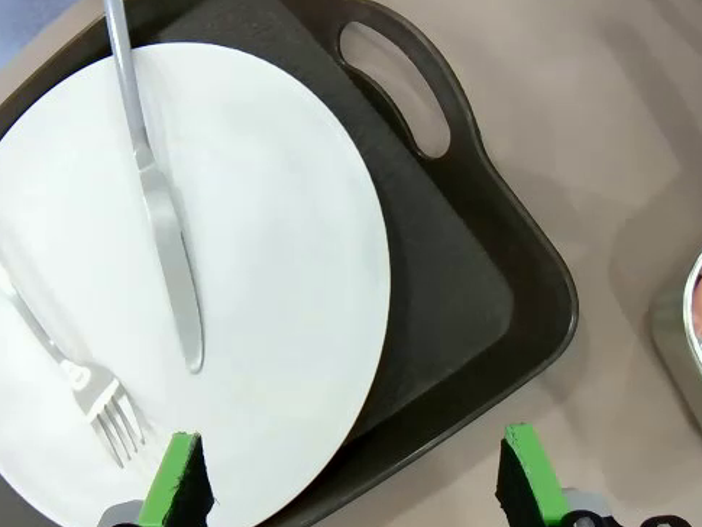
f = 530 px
- Estimate depth: the spot at pixel (298, 48). Report lengths in centimeters. Number only.
= 26.8
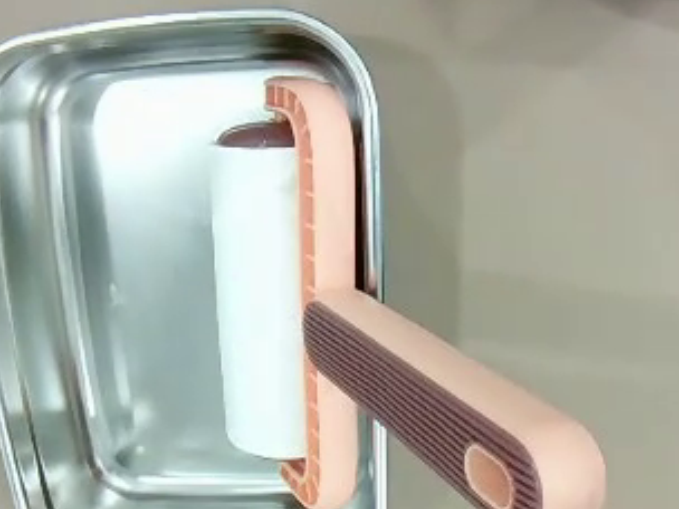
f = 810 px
- Estimate depth: the spot at pixel (496, 360). Report lengths in centimeters. Number only.
= 29.1
